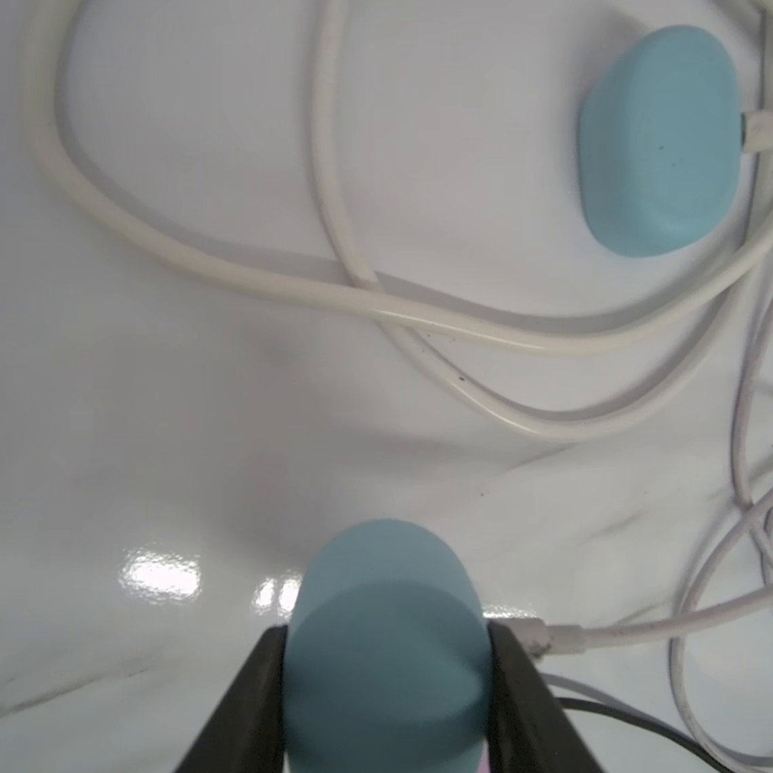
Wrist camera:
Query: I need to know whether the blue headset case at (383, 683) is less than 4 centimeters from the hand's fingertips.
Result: yes
